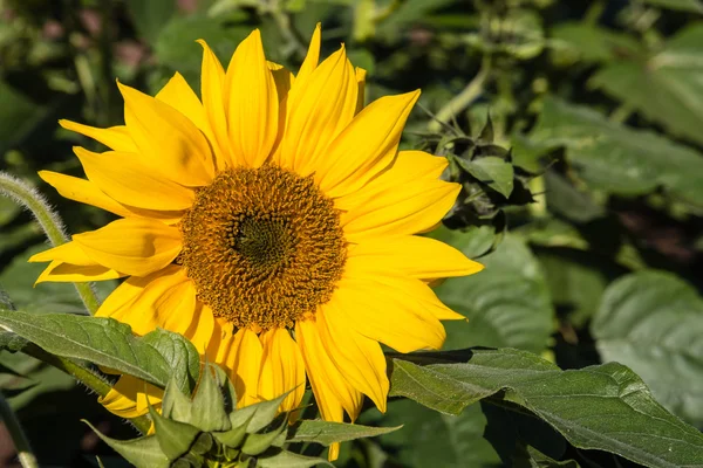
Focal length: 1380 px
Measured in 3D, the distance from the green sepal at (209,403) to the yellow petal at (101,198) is 0.104 metres.
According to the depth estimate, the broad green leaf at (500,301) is 0.699 metres from the camera.
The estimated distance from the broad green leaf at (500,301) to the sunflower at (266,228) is 0.215 metres.
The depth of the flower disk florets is 0.510 metres.
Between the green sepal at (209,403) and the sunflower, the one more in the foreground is the green sepal.
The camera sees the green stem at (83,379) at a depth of 0.476 metres.
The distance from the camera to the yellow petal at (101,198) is 0.477 metres.
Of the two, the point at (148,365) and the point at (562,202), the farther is the point at (562,202).
